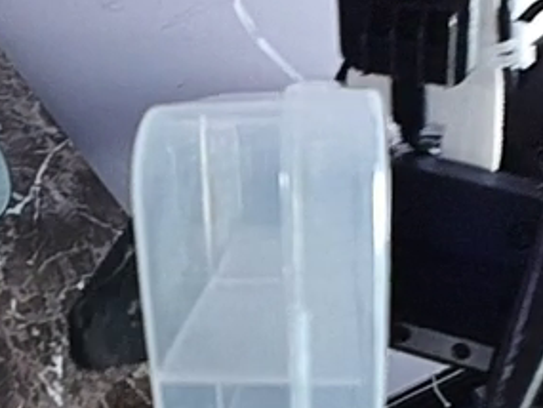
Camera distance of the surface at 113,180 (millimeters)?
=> That's 751 mm.
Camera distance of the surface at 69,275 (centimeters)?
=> It's 53.3 cm away.
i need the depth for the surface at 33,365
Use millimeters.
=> 434 mm or so.
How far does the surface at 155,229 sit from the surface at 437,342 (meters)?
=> They're about 0.156 m apart.
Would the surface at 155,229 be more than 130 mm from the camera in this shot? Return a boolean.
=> false
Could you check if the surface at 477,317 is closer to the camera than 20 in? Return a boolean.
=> true
